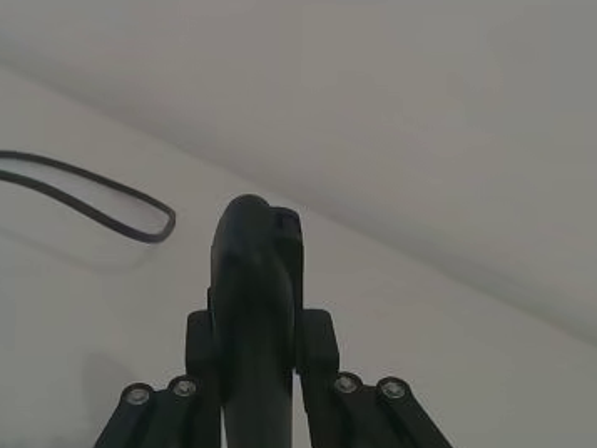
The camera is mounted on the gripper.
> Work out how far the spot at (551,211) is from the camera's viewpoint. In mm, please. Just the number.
433
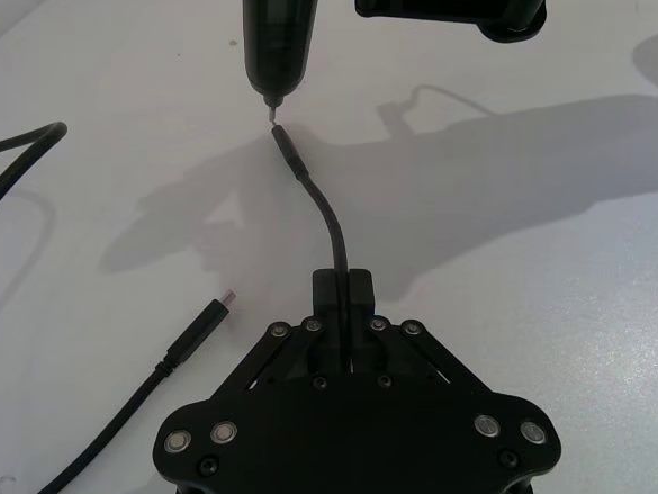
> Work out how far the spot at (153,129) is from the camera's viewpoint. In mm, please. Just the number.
243
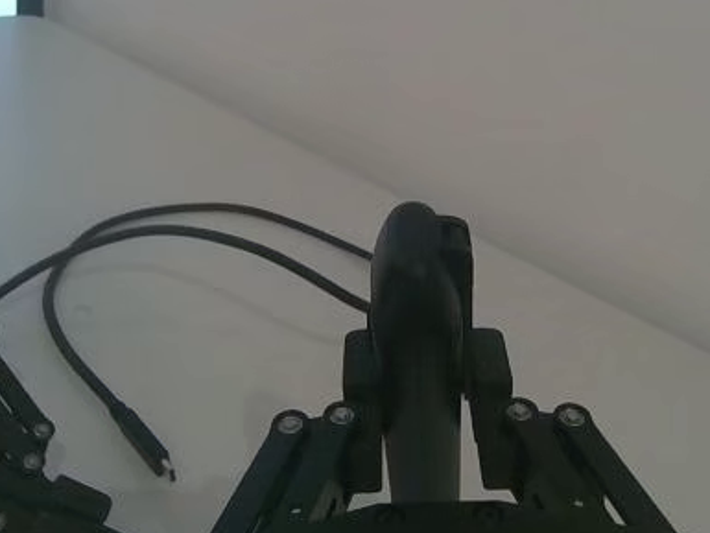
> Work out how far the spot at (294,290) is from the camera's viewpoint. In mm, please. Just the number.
348
